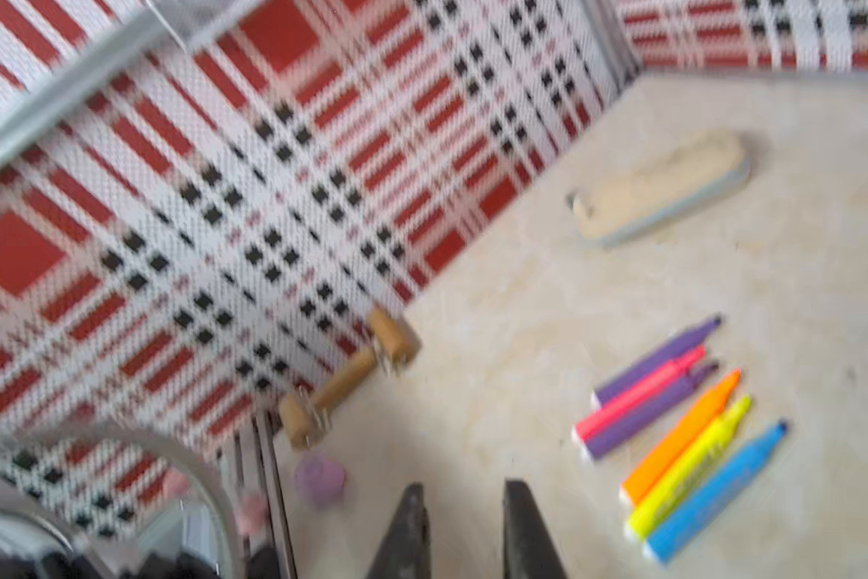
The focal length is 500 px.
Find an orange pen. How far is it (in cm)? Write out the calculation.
Position in the image: (710, 404)
Endpoints: (623, 501), (740, 370)
Apparent size = √((740 - 623)² + (501 - 370)²) = 176 px
True size ≈ 12.4 cm
Distance from the camera = focal length × true size / apparent size = 500 × 12.4 / 176 = 35.2 cm
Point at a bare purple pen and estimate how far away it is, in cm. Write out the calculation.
Position in the image: (690, 336)
Endpoints: (593, 400), (721, 318)
Apparent size = √((721 - 593)² + (400 - 318)²) = 152 px
True size ≈ 12.1 cm
Distance from the camera = focal length × true size / apparent size = 500 × 12.1 / 152 = 39.8 cm
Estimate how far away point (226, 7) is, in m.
0.523
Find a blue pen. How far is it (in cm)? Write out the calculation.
Position in the image: (735, 473)
Endpoints: (651, 557), (787, 421)
Apparent size = √((787 - 651)² + (557 - 421)²) = 192 px
True size ≈ 12.2 cm
Distance from the camera = focal length × true size / apparent size = 500 × 12.2 / 192 = 31.8 cm
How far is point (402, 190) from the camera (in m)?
0.720
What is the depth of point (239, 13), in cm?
52.1
